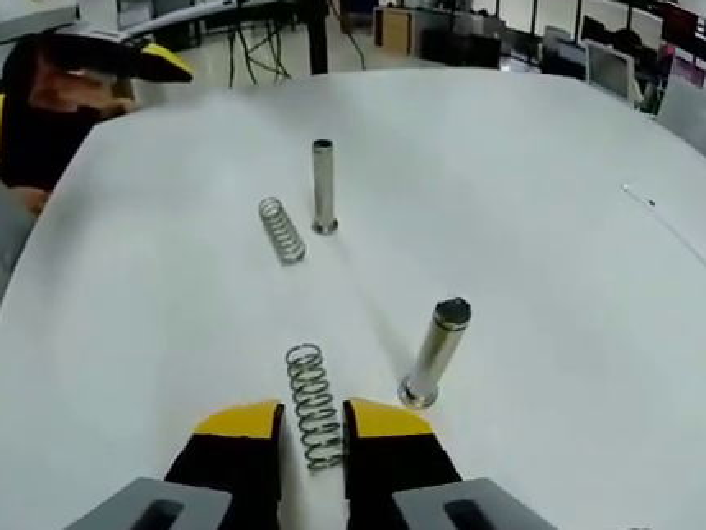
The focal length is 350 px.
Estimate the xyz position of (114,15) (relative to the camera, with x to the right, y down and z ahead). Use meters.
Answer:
(-3.530, -3.907, 3.379)

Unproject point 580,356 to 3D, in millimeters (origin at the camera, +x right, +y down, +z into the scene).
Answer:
(123, 49, 153)

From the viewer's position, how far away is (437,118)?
0.386 metres

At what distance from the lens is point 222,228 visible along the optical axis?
0.722ft

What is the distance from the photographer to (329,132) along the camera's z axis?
1.122 ft

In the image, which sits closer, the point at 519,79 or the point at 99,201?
the point at 99,201

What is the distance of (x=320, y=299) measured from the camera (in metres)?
0.180

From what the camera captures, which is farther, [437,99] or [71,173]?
[437,99]

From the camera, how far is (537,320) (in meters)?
0.171

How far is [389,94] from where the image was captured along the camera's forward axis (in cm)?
45.5

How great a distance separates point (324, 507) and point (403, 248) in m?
0.149

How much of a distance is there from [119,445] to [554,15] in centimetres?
644.7

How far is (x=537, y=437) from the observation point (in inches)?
4.89

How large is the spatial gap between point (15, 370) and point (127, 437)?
3.75 inches

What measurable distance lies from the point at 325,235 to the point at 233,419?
0.144 m

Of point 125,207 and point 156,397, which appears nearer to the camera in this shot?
point 156,397

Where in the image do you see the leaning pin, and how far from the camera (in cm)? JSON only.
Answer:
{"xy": [435, 351], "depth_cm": 11.2}

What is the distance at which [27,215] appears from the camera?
214 mm
